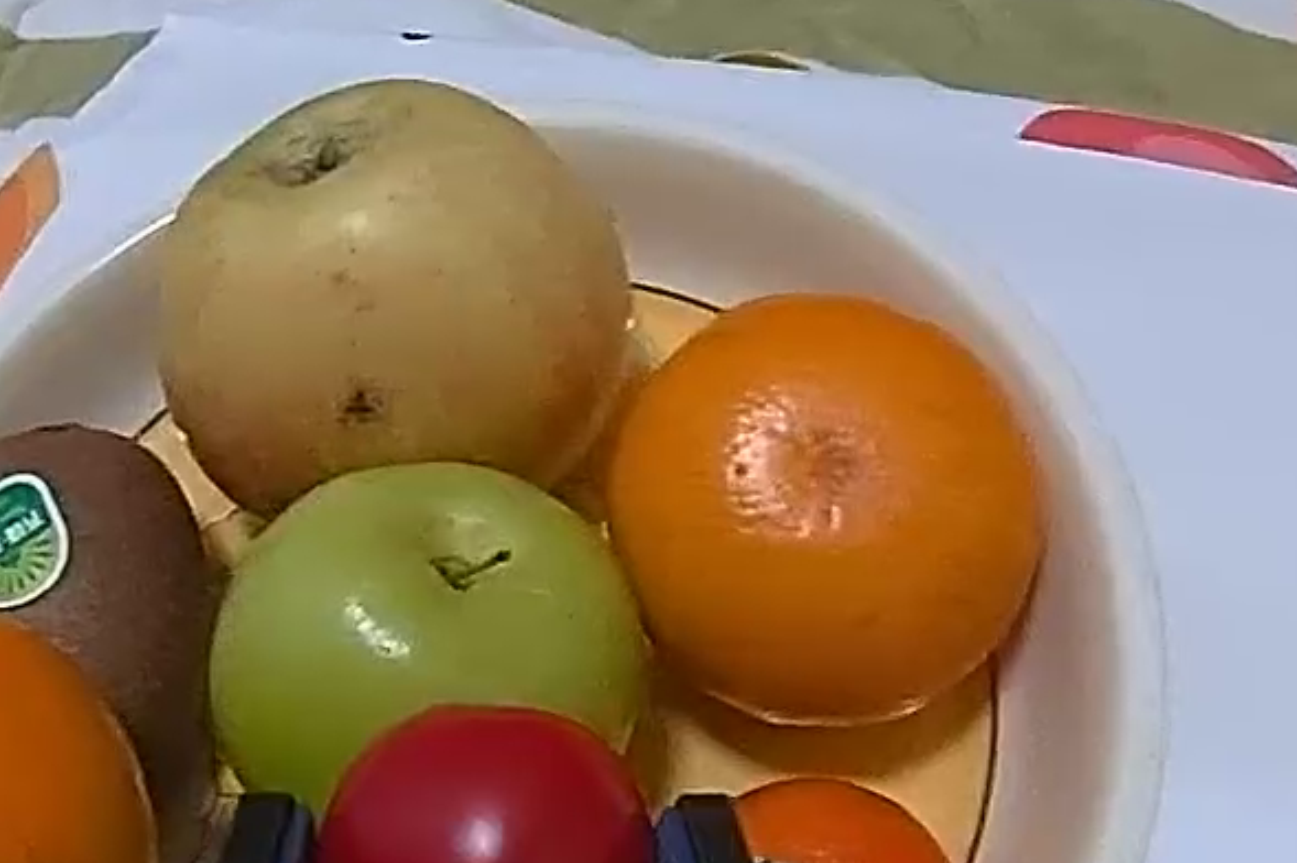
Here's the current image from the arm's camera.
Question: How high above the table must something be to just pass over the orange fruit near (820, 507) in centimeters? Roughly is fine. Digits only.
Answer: 5

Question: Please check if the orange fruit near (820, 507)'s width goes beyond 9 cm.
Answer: nope

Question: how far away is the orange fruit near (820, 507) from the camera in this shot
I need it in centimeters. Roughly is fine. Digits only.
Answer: 16

